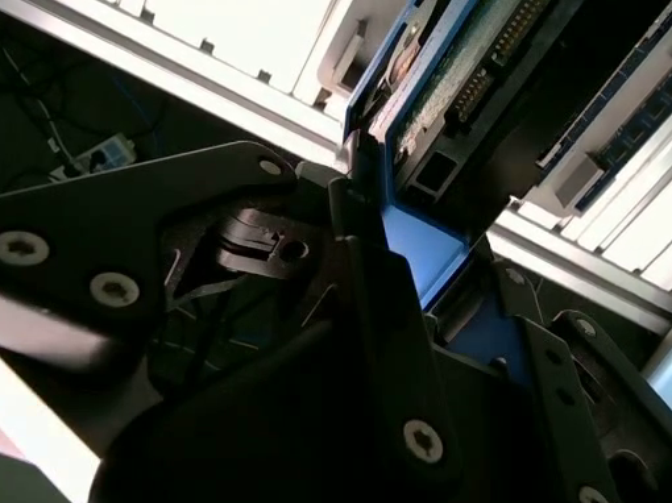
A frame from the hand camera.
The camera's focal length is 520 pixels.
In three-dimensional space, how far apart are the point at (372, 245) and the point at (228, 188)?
0.029 meters

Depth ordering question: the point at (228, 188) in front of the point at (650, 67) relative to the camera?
Yes

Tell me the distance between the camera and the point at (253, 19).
0.317 meters

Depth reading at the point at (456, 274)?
0.132 meters

